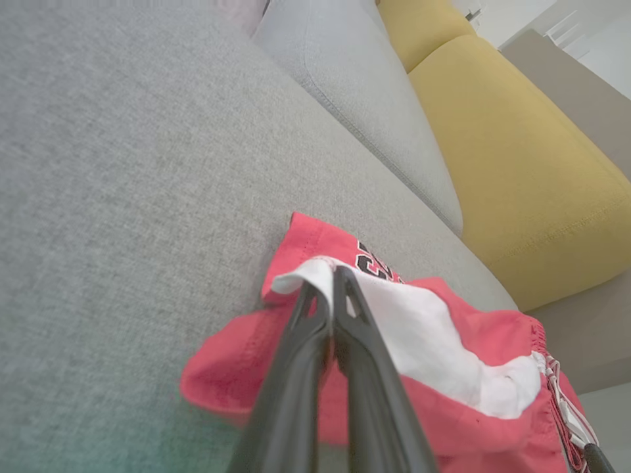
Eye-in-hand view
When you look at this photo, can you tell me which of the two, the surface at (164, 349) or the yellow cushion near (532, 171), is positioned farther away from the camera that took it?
yellow cushion near (532, 171)
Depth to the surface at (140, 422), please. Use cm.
9.5
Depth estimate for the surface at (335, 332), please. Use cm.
8.0
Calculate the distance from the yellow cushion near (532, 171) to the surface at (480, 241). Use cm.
21.2
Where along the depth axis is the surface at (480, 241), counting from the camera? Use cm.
77.3
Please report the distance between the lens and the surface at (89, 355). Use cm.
9.4
